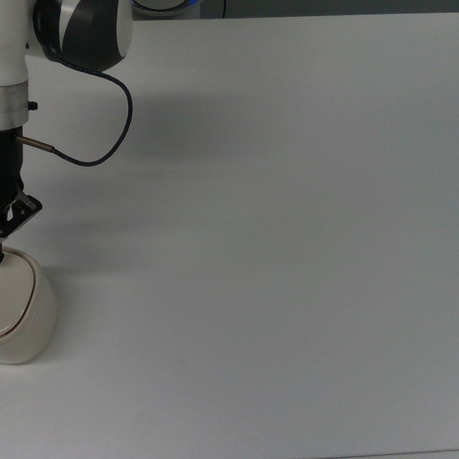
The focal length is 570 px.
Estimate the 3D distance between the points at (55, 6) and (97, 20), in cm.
4.7
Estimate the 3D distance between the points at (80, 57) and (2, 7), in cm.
10.5
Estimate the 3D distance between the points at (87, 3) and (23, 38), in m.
0.079
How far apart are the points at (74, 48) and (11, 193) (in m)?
0.174
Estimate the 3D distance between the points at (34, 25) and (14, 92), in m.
0.081
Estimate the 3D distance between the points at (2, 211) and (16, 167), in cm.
6.9
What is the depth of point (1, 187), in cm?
63.5
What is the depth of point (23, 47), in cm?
57.2
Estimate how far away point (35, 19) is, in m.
0.598
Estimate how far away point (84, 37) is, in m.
0.600
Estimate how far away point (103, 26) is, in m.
0.597
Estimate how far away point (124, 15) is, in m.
0.612
